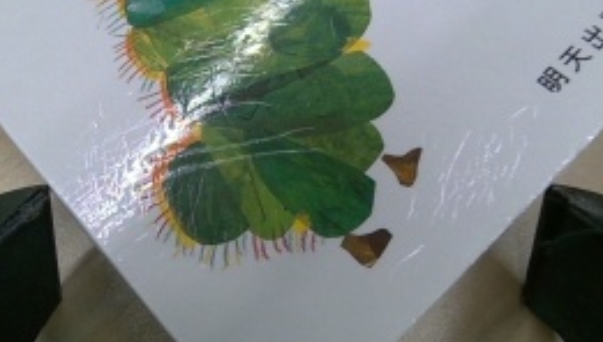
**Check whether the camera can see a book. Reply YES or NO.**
YES

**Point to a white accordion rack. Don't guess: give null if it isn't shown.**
null

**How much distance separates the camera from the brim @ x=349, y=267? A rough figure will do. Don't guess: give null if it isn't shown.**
null

